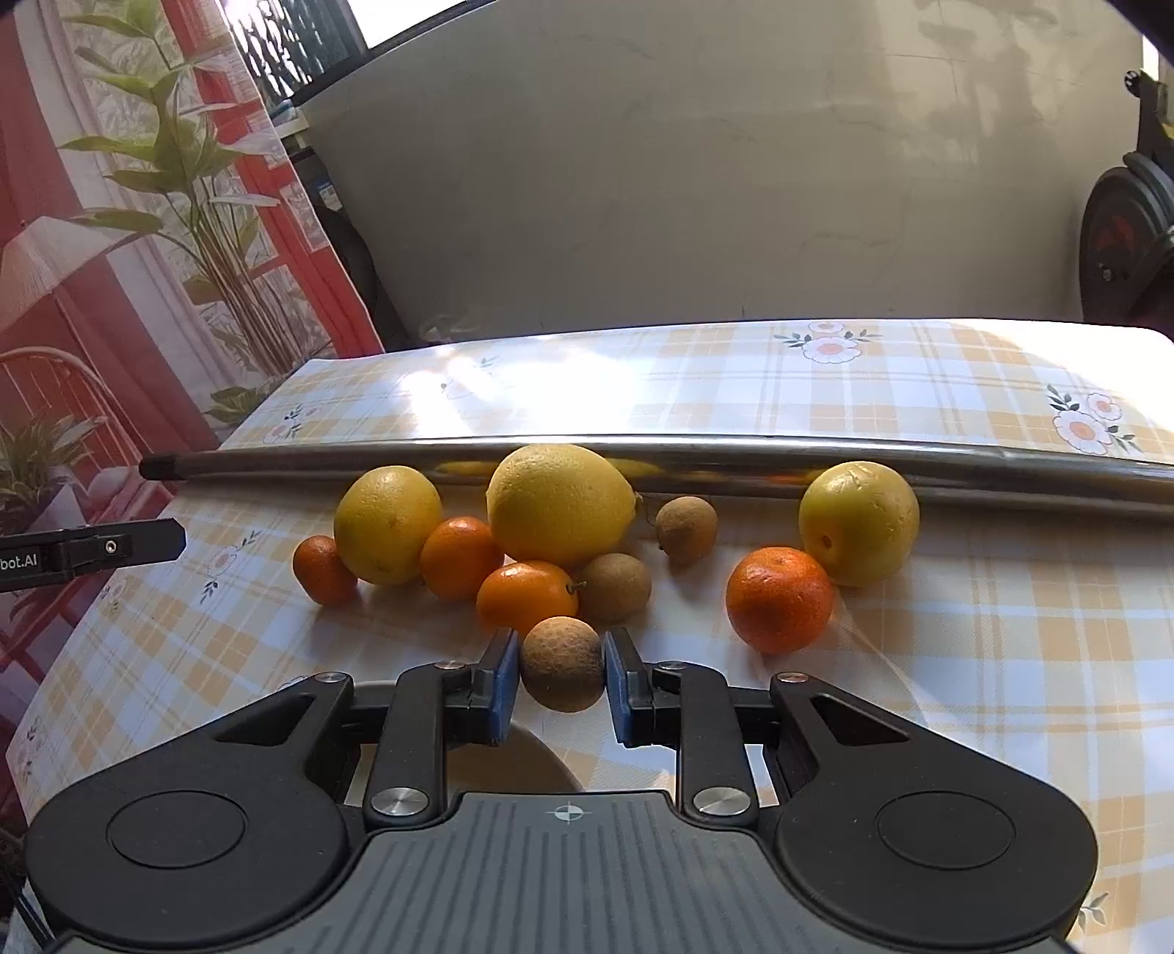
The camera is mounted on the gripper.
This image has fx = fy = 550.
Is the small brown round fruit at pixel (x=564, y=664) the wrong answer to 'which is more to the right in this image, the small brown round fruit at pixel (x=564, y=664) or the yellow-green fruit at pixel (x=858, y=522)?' Yes
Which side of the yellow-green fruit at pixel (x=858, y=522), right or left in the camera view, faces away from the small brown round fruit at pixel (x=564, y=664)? Right
